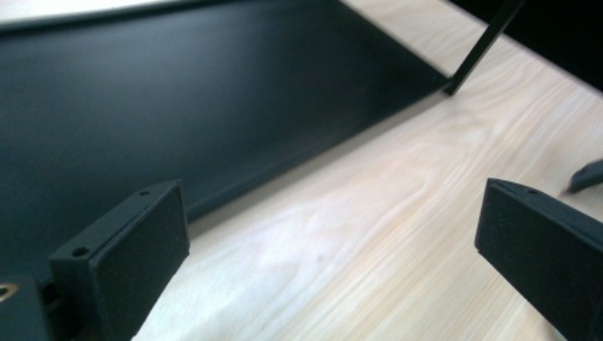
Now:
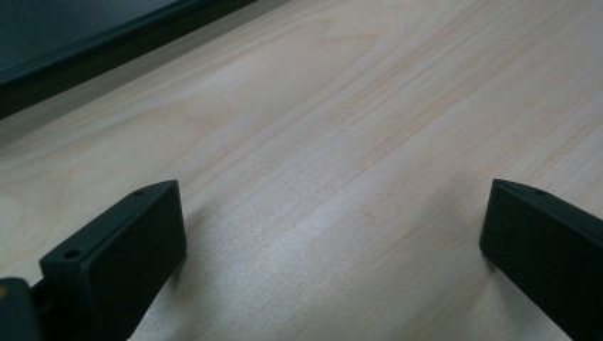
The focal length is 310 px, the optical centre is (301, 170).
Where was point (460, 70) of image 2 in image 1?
[403, 261]
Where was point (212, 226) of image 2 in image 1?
out of view
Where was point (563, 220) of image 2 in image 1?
on the gripper
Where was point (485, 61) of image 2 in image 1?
[422, 253]
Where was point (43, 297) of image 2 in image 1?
on the gripper
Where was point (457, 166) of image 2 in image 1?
out of view
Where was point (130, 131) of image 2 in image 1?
hidden
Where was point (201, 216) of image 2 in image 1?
out of view
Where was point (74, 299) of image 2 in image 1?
on the gripper
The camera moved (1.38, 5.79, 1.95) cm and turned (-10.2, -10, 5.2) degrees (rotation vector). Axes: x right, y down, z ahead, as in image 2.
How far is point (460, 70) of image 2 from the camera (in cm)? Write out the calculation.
In image 1: (403, 261)
Lens distortion: small
With the camera's turn undone = (403, 261) rotated by (10.2, 10, -5.2) degrees = (468, 196)
Parallax in y = 196 - 70 = 126 px
Pixels from centre = 196 - 170 = 26 px
Depth = (focal length · move down - pixels from centre · move ahead) / parallax = (310 · 5.79 - 26 · 1.95) / 126 = (1794.9 - 50.7) / 126 = 1744.2 / 126 = 13.8 cm
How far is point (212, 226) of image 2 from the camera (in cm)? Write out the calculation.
In image 1: out of view, so can't triangulate
Estimated depth ≈ 10.5 cm
